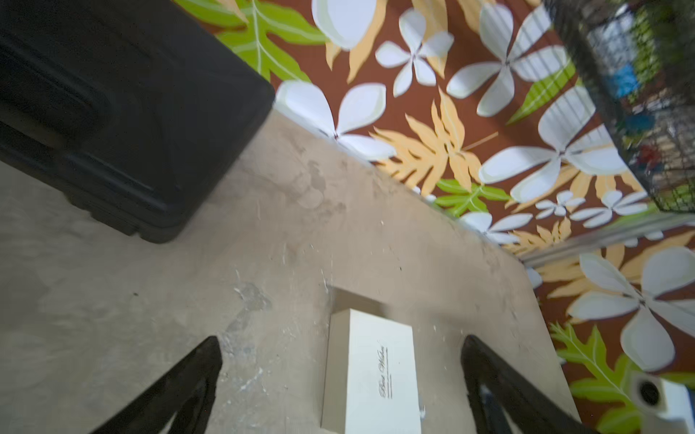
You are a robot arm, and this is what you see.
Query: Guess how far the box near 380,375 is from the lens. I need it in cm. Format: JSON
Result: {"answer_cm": 23.2}
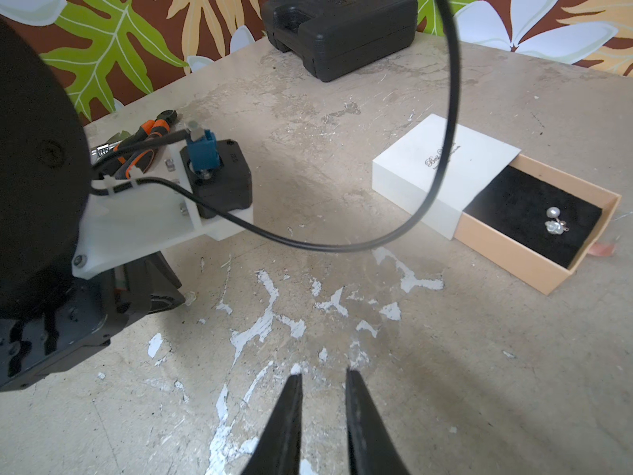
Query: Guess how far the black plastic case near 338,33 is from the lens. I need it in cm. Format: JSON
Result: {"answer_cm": 37.8}
